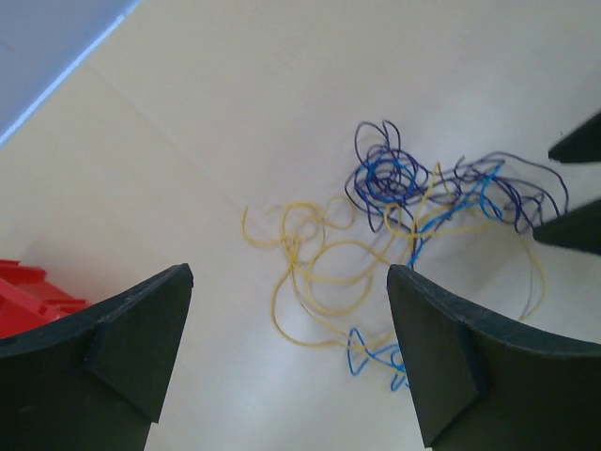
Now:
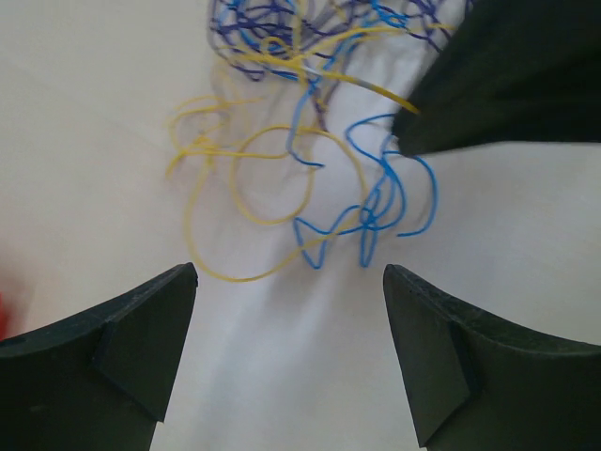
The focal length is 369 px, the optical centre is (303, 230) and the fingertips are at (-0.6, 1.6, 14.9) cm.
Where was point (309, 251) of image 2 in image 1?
[353, 355]
